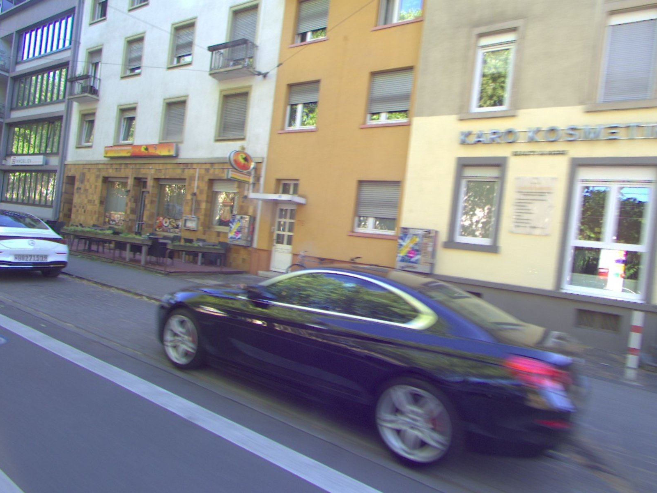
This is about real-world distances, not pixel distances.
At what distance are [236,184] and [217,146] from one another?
2.79 metres

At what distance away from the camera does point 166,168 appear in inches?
685

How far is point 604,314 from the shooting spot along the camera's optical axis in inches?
303

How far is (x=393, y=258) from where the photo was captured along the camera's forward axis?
1116cm

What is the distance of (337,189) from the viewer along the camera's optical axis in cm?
1243

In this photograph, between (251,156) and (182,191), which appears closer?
(251,156)

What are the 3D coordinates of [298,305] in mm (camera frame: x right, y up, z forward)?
(-278, -534, 3814)

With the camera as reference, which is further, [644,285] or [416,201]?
[416,201]

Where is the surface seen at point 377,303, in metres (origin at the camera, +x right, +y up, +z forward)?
(0.62, -0.69, 5.04)

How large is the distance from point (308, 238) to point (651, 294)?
885 cm

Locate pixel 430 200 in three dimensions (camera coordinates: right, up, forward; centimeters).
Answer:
(254, 109, 987)

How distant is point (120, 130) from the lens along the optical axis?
2012 centimetres

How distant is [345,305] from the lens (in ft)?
12.0

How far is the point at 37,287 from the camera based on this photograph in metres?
8.76

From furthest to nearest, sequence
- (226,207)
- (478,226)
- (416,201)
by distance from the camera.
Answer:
(226,207)
(416,201)
(478,226)

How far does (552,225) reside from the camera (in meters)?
8.29

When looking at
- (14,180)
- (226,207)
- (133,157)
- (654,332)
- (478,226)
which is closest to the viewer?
(654,332)

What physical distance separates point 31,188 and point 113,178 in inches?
337

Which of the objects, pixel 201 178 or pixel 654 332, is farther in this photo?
pixel 201 178

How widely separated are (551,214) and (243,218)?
31.8 feet

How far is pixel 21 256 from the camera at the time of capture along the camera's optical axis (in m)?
9.04

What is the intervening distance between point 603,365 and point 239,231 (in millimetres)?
11267

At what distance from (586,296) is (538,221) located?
1742 millimetres
